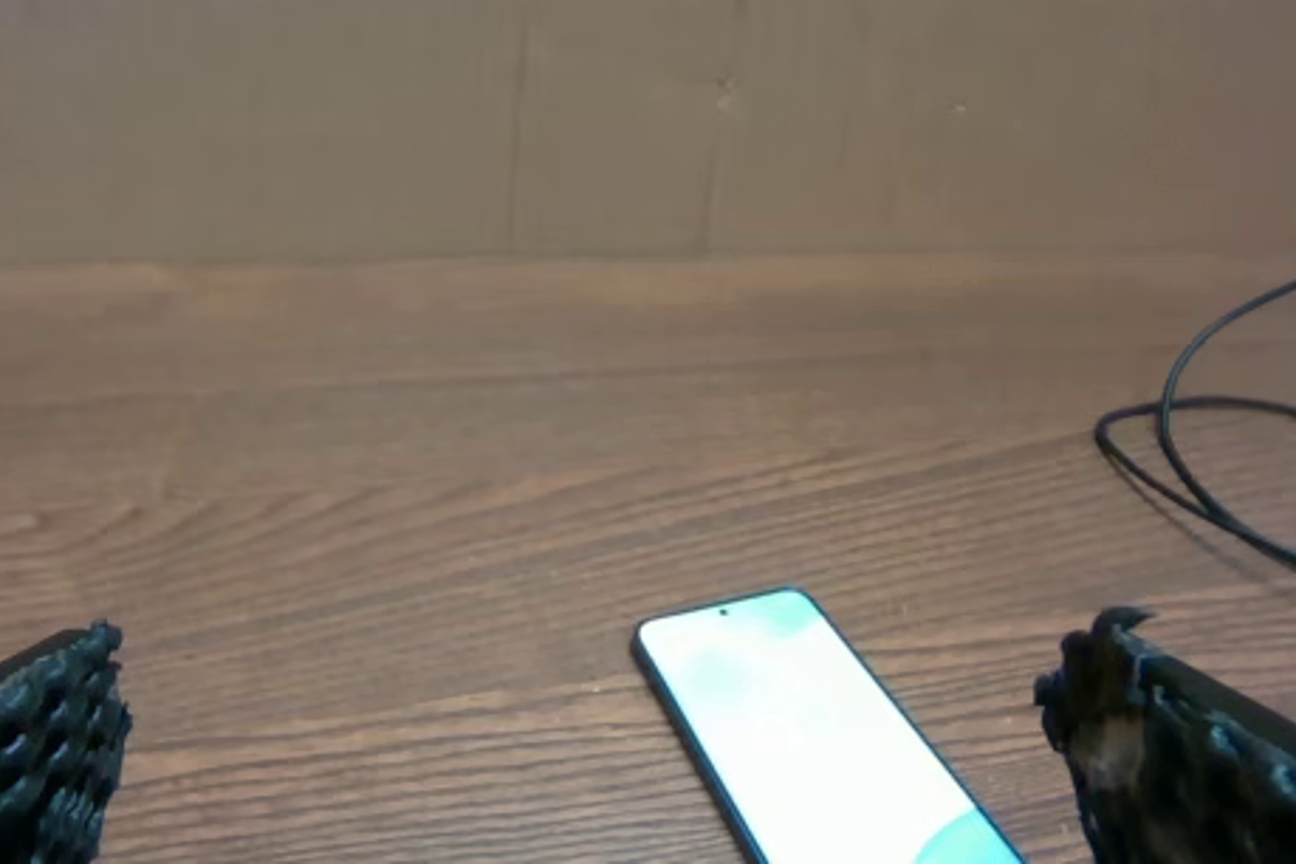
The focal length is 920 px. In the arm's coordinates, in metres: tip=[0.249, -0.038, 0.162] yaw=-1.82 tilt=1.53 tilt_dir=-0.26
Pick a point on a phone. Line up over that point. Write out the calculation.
Phone: pixel (831, 780)
Where the gripper would land: below the image
Offset right in the image ≈ 0.106 m
Offset up in the image ≈ 0.123 m
Image right, in the arm's axes = (cos(yaw), sin(yaw)) = (cos(-1.82), sin(-1.82)) = (-0.247, -0.969)
Image up, in the arm's axes = (-sin(yaw), cos(yaw)) = (0.969, -0.247)
Move = offset right · image right + offset up · image up = 0.106 · (-0.247, -0.969) + 0.123 · (0.969, -0.247) = (0.093, -0.133) m
Goal = tip + move = (0.249, -0.038) + (0.093, -0.133) = (0.342, -0.171) m
Distance to move = √(0.093² + (-0.133)²) = 0.162 m
Lined up already (within 0.02 m)? 0.162 ≥ 0.02, so no
